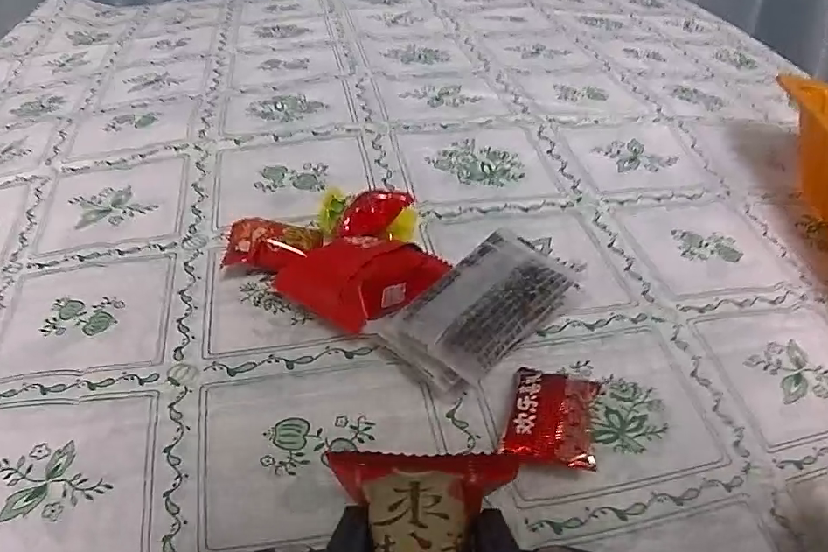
Query: Should a centred tool travel towards or away from the right side of the frame to grab the small red packet at (552, 412)?
Result: towards
Query: To keep a napkin apart from the floral cloth at (17, 337), which side of the photo, right or left, should it be placed on?
Result: right
Query: Starting at the middle of the photo, does the path to the floral cloth at (17, 337) head away from or towards the right border?
Result: away from
